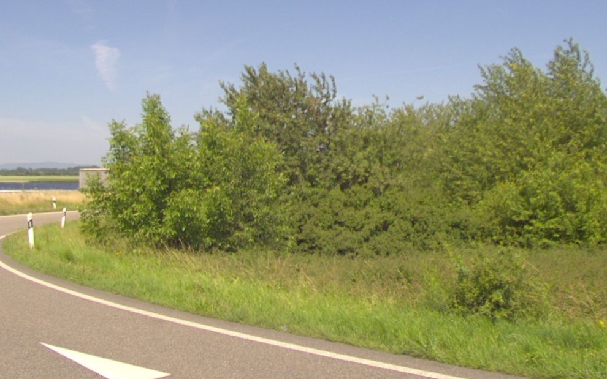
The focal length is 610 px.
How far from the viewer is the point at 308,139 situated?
2782 centimetres

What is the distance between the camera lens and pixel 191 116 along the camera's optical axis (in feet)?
90.6

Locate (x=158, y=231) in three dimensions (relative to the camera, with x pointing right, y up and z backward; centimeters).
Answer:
(-399, -113, -1644)

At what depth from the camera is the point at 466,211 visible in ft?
81.2

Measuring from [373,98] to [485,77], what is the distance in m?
8.53

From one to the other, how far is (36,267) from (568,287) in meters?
10.7

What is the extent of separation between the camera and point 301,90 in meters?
28.8

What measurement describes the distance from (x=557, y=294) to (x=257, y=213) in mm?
10086

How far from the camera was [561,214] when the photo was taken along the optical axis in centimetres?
2214

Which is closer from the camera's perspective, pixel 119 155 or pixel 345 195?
pixel 119 155

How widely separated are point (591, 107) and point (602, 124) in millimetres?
1158

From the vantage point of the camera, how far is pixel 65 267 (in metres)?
12.7

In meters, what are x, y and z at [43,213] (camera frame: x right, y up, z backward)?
(-20.10, -1.78, -45.63)

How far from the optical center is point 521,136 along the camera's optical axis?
2659cm

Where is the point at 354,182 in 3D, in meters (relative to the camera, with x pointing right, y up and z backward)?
(2.24, 0.29, -28.09)

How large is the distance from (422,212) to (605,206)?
5.95m

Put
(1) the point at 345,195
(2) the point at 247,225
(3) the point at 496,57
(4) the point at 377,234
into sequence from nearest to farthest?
1. (2) the point at 247,225
2. (4) the point at 377,234
3. (1) the point at 345,195
4. (3) the point at 496,57

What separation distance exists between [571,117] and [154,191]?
20.1 m

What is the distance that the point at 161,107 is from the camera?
59.0 ft

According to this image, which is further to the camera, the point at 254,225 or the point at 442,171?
the point at 442,171

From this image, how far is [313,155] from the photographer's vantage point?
94.7ft

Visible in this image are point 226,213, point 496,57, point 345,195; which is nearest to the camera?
point 226,213

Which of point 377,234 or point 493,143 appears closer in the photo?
point 377,234
